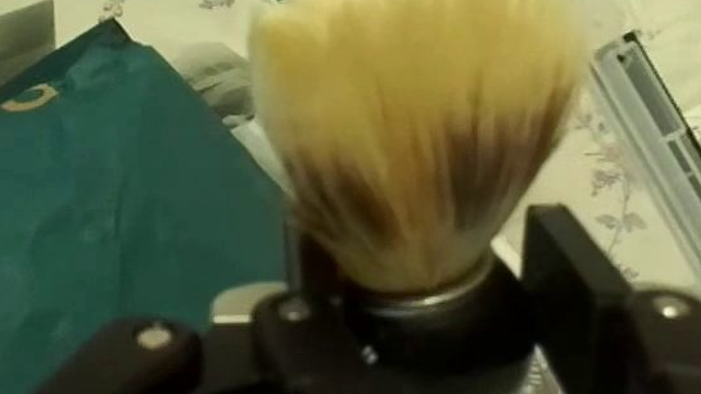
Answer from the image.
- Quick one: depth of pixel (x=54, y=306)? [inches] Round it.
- ~11 inches
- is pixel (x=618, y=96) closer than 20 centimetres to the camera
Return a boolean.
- False
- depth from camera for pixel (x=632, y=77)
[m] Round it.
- ~0.36 metres
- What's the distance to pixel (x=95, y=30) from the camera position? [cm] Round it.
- ~37 centimetres
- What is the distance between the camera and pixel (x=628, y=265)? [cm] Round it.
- ~59 centimetres
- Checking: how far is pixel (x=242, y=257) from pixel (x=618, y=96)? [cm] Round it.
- ~15 centimetres
